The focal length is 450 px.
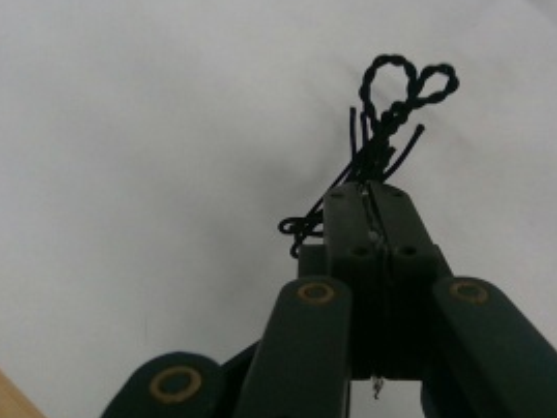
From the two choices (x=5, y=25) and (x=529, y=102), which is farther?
(x=5, y=25)

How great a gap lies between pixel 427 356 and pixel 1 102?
0.594ft

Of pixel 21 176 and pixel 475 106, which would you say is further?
pixel 21 176

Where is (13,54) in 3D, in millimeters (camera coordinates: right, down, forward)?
(-99, -58, 178)

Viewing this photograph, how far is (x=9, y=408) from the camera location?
197 millimetres

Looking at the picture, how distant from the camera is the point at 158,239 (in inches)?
6.89

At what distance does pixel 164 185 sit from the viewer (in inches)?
6.75

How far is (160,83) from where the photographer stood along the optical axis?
16.7 centimetres

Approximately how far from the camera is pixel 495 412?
0.05m

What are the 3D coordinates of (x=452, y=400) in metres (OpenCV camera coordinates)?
(0.026, 0.028, 0.065)

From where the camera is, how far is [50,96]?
0.18 metres

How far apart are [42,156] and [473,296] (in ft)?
0.55

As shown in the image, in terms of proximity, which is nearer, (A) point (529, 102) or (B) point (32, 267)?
(A) point (529, 102)

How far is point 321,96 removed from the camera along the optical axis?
0.504 feet

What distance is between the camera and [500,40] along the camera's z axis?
0.454 feet

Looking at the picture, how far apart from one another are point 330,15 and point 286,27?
0.02m
